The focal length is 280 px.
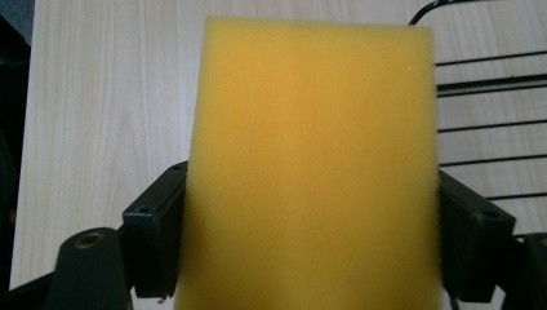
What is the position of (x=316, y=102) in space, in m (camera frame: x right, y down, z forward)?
(0.011, -0.013, 0.068)

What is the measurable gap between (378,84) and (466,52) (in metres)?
0.161

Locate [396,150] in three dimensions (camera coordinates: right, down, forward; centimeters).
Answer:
(2.9, -0.1, 6.7)

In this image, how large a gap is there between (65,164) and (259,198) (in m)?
0.176

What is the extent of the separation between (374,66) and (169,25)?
0.177 m

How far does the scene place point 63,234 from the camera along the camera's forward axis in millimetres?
173

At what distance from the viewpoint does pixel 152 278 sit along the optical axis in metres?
0.062

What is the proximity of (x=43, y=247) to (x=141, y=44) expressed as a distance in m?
0.146

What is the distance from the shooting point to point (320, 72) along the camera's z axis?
2.73 inches

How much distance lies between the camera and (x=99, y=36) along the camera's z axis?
0.200 m

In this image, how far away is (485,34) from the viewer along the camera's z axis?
0.607 feet

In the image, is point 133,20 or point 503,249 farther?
point 133,20

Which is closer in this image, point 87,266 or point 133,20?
point 87,266

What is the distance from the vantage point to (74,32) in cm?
20.1

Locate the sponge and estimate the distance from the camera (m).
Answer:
[310,168], 0.066 m

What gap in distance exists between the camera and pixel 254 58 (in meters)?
0.071

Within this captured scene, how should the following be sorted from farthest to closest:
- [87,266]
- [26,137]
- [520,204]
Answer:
[26,137]
[520,204]
[87,266]

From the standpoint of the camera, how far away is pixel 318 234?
0.066m
